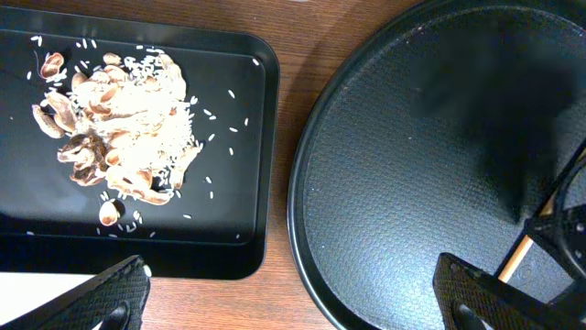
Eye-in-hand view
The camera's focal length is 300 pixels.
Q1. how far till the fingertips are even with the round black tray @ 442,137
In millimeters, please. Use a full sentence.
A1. Projected onto the approach axis, the distance from the fingertips to the round black tray @ 442,137 comes to 181 millimeters.

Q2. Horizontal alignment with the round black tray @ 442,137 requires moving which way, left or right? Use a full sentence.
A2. The side of the gripper that the round black tray @ 442,137 is on is the right.

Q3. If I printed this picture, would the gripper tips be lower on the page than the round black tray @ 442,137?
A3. Yes.

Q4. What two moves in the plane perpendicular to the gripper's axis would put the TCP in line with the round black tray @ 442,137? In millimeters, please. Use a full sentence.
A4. To center the round black tray @ 442,137 on the tool axis, the gripper moves 135 millimeters right and 23 millimeters down.

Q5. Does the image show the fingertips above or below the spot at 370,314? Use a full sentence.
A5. The fingertips appear above the spot at 370,314 in the image.

